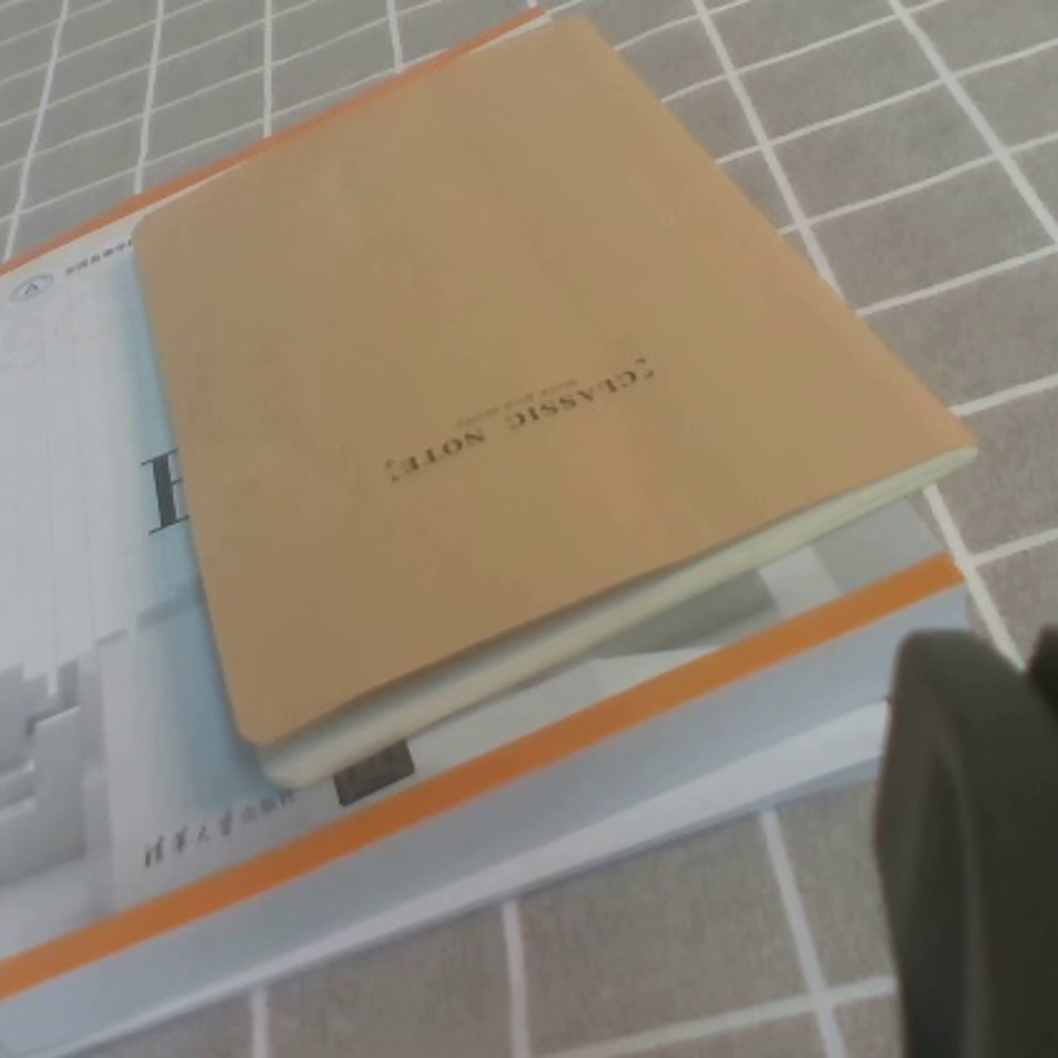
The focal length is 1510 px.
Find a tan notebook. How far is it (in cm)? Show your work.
Location: (508, 385)
Edges: (191, 515), (773, 230)
Apparent size = √((773 − 191)² + (515 − 230)²) = 648 px
Actual size ≈ 14.5 cm
Distance from the camera = focal length × actual size ÷ apparent size = 1510 × 14.5 ÷ 648 = 33.8 cm
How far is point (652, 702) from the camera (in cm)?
27.0
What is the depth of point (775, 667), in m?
0.265
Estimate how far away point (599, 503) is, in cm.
29.3
